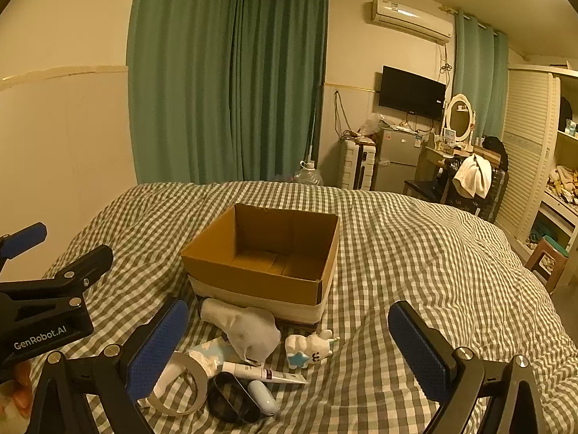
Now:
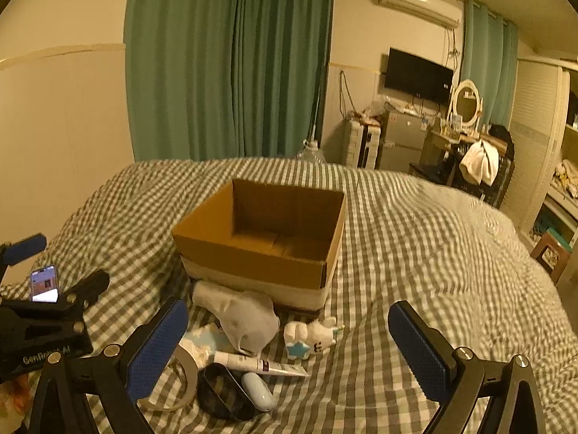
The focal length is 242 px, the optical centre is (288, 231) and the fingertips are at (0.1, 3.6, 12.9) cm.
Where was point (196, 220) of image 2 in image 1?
[202, 243]
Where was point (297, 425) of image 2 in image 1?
[298, 424]
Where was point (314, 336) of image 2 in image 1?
[313, 347]
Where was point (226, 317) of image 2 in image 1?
[232, 331]
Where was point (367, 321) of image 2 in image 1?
[360, 332]
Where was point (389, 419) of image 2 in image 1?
[378, 415]
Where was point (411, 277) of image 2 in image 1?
[401, 292]
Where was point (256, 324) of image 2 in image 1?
[259, 337]
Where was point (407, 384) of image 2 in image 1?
[394, 386]
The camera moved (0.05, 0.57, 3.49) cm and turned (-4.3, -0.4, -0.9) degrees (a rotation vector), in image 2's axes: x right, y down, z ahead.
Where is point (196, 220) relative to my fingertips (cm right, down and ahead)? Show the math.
In image 1: (202, 243)
Lens distortion: small
Without the rotation = (202, 243) rotated by (4.3, 0.4, 0.9) degrees = (204, 223)
Parallax in x = 204 − 196 = 8 px, too small to triangulate
Depth ≈ 34.4 cm
Right of the camera ≈ -13.8 cm
Down from the camera ≈ -1.7 cm
Offset = (right, down, depth) − fingertips = (-13.8, -1.7, 34.4) − (0.1, 3.6, 12.9) = (-13.9, -5.3, 21.5) cm
Is that point where the fingertips would close? no
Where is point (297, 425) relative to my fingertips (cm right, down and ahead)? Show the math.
In image 1: (298, 424)
Lens distortion: too large to triangulate
Depth ≈ 16.8 cm
Right of the camera ≈ 0.8 cm
Down from the camera ≈ 17.6 cm
Offset = (right, down, depth) − fingertips = (0.8, 17.6, 16.8) − (0.1, 3.6, 12.9) = (0.7, 14.0, 3.9) cm
Is that point where the fingertips would close? no
